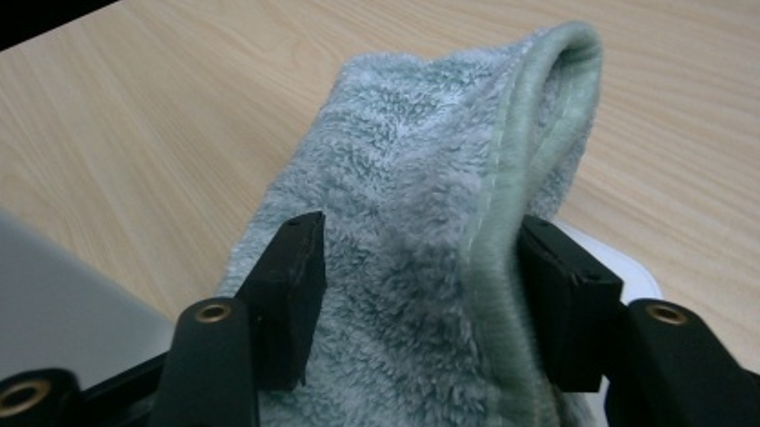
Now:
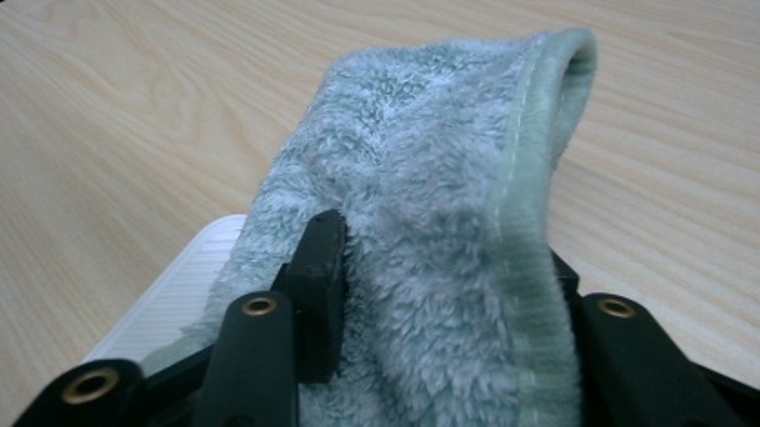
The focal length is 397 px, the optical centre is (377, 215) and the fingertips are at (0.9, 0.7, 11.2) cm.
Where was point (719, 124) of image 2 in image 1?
out of view
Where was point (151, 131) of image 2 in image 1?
[296, 85]
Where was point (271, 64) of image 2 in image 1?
[395, 38]
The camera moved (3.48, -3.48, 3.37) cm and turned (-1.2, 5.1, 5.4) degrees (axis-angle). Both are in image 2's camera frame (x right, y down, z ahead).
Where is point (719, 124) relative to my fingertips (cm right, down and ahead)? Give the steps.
In image 1: out of view, so can't triangulate
Depth ≈ 15.9 cm
Right of the camera = (x - centre x) * depth / focal length = (719 - 377) * 15.9 / 397 = 13.7 cm
Down from the camera = (y - centre y) * depth / focal length = (124 - 215) * 15.9 / 397 = -3.6 cm
Offset = (right, down, depth) - fingertips = (13.7, -3.6, 15.9) - (0.9, 0.7, 11.2) = (12.8, -4.3, 4.7) cm
Between the fingers? no
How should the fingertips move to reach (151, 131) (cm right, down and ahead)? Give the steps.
In image 1: (296, 85)
Lens distortion: small
Without the rotation = (296, 85) rotated by (1.2, -5.1, -5.4) degrees = (245, 83)
Shift in x = 245 - 151 = 94 px
Pixels from centre = 245 - 377 = -132 px
Depth = (focal length * move right - pixels from centre * move ahead) / shift = (397 * 3.48 - (-132) * 3.37) / 94 = (1381.56 - (-444.84)) / 94 = 1826.4 / 94 = 19.4 cm
Right of the camera = (x - centre x) * depth / focal length = (151 - 377) * 19.4 / 397 = -11.0 cm
Down from the camera = (y - centre y) * depth / focal length = (131 - 215) * 19.4 / 397 = -4.1 cm
Offset = (right, down, depth) - fingertips = (-11.0, -4.1, 19.4) - (0.9, 0.7, 11.2) = (-11.9, -4.8, 8.2) cm
Between the fingers? no
